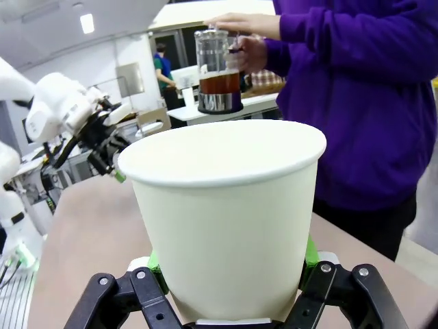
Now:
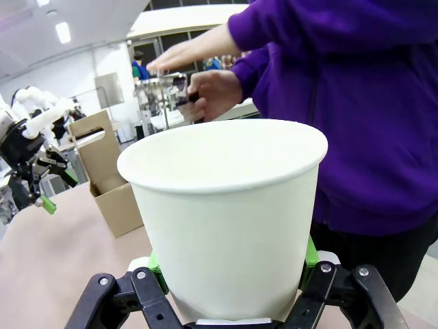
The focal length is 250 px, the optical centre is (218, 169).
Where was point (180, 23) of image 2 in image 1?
[200, 17]
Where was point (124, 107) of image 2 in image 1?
[144, 96]
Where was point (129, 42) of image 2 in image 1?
[151, 33]
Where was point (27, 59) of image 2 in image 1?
[49, 48]
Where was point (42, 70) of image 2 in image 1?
[64, 59]
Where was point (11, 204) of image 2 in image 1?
[39, 185]
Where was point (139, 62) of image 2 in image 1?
[161, 54]
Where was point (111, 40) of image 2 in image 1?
[132, 31]
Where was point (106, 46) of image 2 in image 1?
[127, 37]
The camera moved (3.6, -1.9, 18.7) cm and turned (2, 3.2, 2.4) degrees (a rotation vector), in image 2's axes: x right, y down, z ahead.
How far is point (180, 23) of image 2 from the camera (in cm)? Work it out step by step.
Match in image 1: (200, 17)
Lens distortion: too large to triangulate
Depth ≈ 558.3 cm
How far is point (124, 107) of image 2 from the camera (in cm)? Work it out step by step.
Match in image 1: (144, 96)
Lens distortion: too large to triangulate
Depth ≈ 571.5 cm
